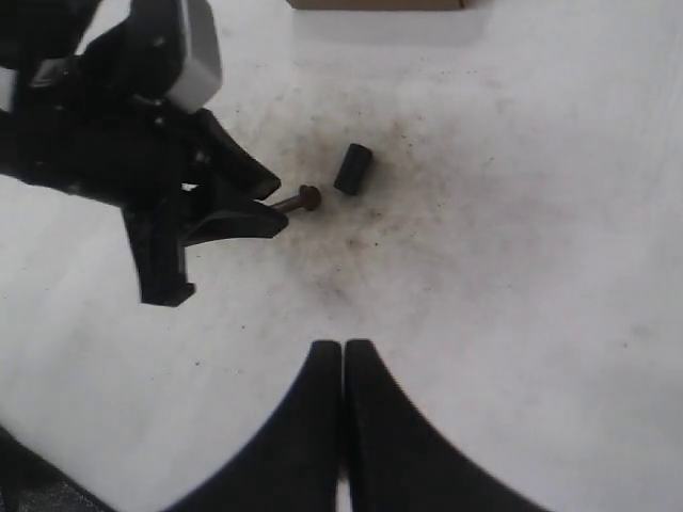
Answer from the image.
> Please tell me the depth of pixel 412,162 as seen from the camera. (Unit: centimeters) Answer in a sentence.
Looking through the camera, pixel 412,162 is about 37.0 cm away.
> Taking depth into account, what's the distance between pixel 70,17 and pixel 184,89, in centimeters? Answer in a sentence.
The straight-line distance between pixel 70,17 and pixel 184,89 is 4.9 cm.
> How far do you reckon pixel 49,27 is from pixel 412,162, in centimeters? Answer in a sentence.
Pixel 49,27 and pixel 412,162 sit about 23.5 cm from each other.
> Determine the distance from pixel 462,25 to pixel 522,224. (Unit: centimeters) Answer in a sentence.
Pixel 522,224 lies at a distance from pixel 462,25 of about 15.7 cm.
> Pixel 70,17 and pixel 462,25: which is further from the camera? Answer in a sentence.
Between pixel 70,17 and pixel 462,25, the one lying at greater depth is pixel 462,25.
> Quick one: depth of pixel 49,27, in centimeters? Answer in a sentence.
The distance from the camera to pixel 49,27 is 20.3 cm.
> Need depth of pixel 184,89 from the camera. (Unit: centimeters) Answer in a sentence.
From the lens, pixel 184,89 is about 23.1 cm away.
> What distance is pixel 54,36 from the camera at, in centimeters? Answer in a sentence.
Seen from the camera, pixel 54,36 lies at a depth of 20.7 cm.
